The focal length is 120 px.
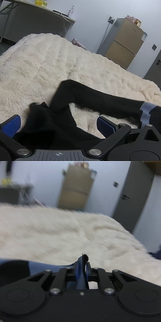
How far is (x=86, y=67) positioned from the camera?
0.582 meters

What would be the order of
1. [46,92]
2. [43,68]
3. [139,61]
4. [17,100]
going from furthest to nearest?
1. [139,61]
2. [43,68]
3. [46,92]
4. [17,100]

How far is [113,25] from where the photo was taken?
156.3 centimetres

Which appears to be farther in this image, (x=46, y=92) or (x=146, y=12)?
(x=146, y=12)

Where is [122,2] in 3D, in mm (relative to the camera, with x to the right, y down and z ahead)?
(658, -1122, 1435)

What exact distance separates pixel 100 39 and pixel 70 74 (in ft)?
4.554

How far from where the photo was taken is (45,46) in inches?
22.68

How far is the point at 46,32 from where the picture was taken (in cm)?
156.0

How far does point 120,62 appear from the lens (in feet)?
4.777

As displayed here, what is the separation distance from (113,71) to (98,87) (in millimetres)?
294

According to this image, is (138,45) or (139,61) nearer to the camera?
(138,45)

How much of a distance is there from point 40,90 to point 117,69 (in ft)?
2.227

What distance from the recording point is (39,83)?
31.7 centimetres

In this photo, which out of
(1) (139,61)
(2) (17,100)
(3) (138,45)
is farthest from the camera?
(1) (139,61)

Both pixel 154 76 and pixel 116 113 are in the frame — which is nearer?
pixel 116 113

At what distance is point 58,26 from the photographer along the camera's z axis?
1.542 metres

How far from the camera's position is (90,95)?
0.330m

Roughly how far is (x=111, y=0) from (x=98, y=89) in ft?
5.091

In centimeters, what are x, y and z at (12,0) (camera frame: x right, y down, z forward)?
(-70.9, -93.9, 101.9)

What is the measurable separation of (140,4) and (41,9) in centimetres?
145.0

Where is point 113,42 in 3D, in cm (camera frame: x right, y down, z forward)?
(39.5, -44.0, 134.6)

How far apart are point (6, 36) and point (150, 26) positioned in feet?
7.408

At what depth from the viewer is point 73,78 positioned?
0.435 metres
